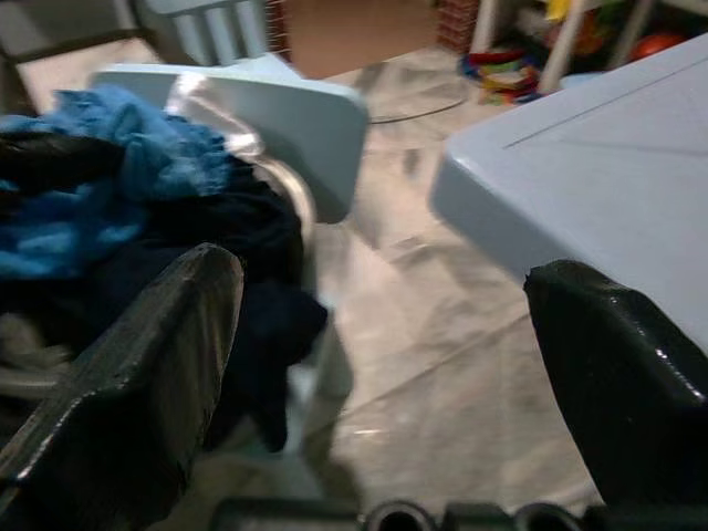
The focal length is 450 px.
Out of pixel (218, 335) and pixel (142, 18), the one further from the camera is pixel (142, 18).
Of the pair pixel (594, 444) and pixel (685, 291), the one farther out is pixel (685, 291).
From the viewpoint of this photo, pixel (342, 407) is 95cm away.
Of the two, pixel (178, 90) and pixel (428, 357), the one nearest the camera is pixel (178, 90).
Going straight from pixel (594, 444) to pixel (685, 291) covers 15cm.
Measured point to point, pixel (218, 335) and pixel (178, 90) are 47cm apart.
